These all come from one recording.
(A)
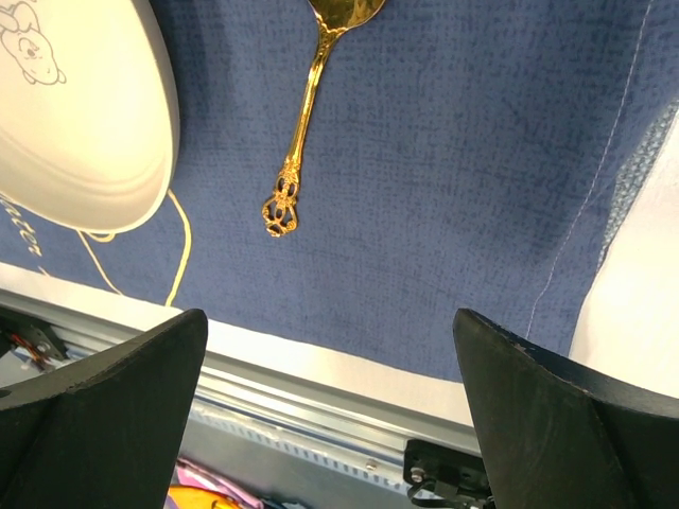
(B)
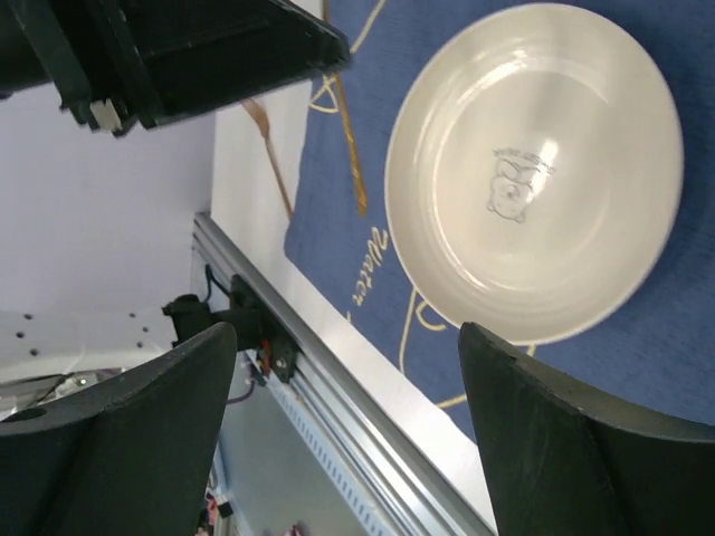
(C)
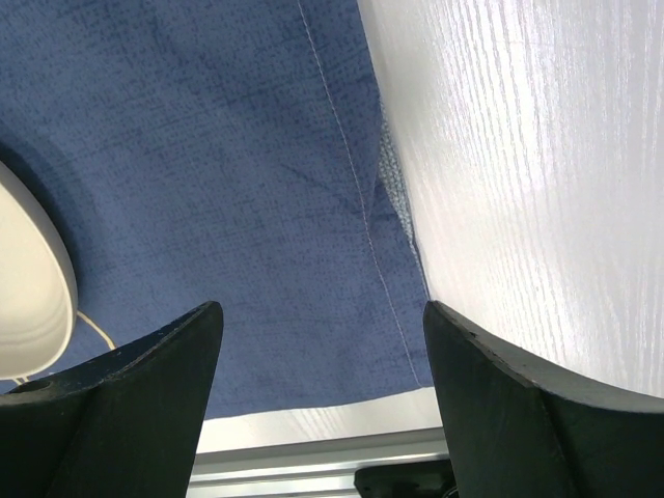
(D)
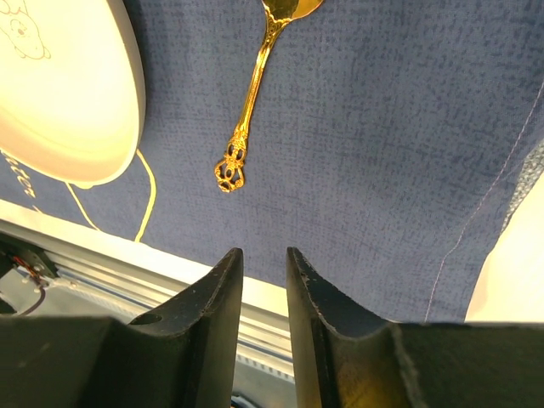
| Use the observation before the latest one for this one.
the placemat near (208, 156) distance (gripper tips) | 9.8cm |
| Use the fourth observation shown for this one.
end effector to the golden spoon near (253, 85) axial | 6.5cm |
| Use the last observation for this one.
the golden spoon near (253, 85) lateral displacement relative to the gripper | Left by 0.5cm |
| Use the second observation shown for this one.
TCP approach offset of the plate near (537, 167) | 14.0cm |
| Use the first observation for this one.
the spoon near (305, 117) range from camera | 17.4cm |
